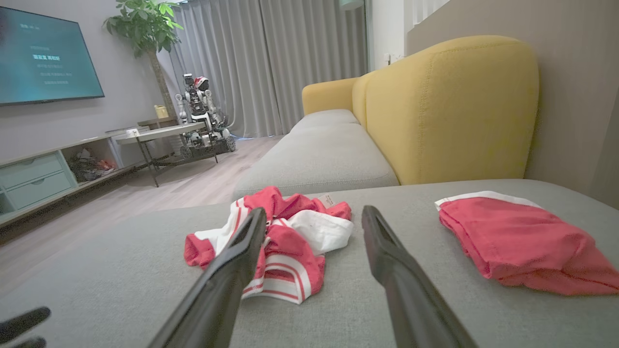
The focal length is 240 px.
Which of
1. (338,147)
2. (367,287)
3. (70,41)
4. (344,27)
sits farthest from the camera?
(344,27)

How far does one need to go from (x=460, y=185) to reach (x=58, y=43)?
10.755ft

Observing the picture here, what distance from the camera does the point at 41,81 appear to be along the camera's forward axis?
1899 millimetres

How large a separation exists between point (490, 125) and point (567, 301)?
474 millimetres

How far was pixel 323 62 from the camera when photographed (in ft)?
11.523

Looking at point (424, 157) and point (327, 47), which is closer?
point (424, 157)

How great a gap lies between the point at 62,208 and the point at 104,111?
1103 millimetres

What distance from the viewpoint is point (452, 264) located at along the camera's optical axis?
0.291m

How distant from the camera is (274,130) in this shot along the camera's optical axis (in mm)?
3900

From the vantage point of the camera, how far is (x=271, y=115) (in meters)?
3.814

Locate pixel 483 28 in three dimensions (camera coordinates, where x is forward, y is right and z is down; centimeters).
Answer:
(78.5, 58.8, -48.8)

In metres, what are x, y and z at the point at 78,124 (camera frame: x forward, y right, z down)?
(2.235, -2.231, -0.461)

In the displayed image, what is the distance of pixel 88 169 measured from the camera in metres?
2.125

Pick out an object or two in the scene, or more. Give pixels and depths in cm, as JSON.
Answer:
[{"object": "yellow backrest", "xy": [449, 106], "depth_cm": 58.3}]

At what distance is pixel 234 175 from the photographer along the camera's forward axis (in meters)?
2.089

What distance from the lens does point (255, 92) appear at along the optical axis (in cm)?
372.5

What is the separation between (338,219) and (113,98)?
10.946 ft

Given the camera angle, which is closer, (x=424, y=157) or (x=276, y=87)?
(x=424, y=157)
